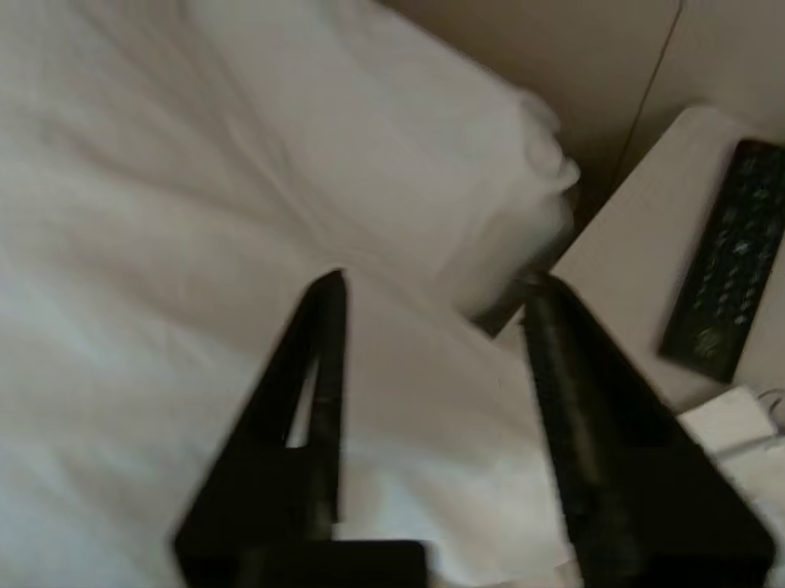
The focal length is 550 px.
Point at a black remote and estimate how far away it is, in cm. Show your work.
Location: (738, 255)
Opposite edges: (692, 370), (774, 143)
Size in the image = √((774 − 692)² + (370 − 143)²) = 241 px
True size ≈ 18.4 cm
Distance = focal length × true size / size in the image = 550 × 18.4 / 241 = 42.0 cm
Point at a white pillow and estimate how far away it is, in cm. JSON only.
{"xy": [400, 143], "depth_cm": 38.1}
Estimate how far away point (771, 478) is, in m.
0.356
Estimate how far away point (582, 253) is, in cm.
42.7
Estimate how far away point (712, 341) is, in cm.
38.6
